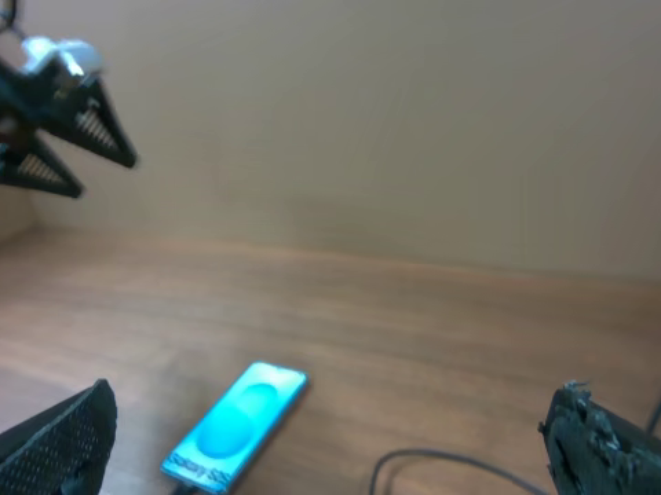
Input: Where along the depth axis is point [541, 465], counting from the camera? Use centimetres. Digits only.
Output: 34.8
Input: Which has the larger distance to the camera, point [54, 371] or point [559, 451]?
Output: point [54, 371]
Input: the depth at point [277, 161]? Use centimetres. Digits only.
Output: 70.8
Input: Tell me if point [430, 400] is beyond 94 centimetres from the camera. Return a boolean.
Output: False
